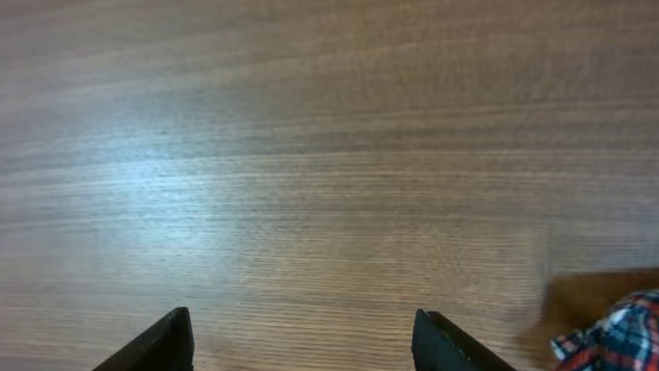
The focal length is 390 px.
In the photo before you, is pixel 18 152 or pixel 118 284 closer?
pixel 118 284

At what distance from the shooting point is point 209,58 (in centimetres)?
28.0

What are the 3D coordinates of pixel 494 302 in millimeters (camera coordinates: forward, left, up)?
(230, -97, -69)

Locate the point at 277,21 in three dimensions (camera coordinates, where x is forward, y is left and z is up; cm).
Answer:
(27.0, 3.7, 11.6)

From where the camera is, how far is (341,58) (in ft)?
0.85

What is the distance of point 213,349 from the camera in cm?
26.5

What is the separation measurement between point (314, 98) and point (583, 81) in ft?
0.53

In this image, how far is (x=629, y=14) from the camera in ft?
0.74

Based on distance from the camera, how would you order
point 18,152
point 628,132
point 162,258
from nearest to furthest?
point 628,132
point 162,258
point 18,152

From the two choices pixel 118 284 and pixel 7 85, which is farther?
pixel 7 85

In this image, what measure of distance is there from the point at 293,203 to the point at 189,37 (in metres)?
0.15

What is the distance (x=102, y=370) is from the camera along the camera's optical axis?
2.39 inches

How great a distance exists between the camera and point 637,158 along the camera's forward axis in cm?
22.0

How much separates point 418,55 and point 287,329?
0.650ft

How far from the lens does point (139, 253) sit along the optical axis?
0.28m

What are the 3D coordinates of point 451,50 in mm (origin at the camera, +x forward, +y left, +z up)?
(244, -76, 85)

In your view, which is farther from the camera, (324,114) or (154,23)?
(154,23)

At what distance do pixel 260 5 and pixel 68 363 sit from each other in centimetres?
30.9

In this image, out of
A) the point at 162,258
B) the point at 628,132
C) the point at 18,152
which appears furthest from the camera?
the point at 18,152

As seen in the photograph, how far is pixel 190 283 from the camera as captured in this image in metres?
0.27

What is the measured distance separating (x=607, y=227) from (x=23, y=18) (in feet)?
1.53

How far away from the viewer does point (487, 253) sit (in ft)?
0.76

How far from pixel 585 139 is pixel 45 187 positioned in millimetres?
390
